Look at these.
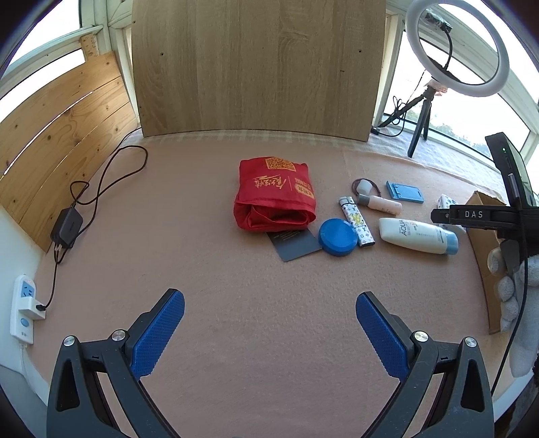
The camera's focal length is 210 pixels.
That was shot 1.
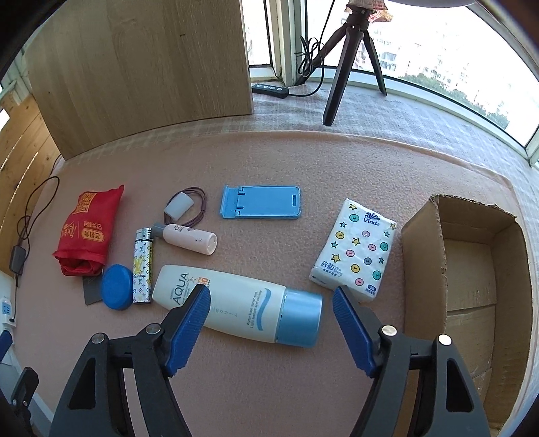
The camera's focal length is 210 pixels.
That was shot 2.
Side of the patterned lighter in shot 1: right.
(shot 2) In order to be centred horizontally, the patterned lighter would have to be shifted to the right.
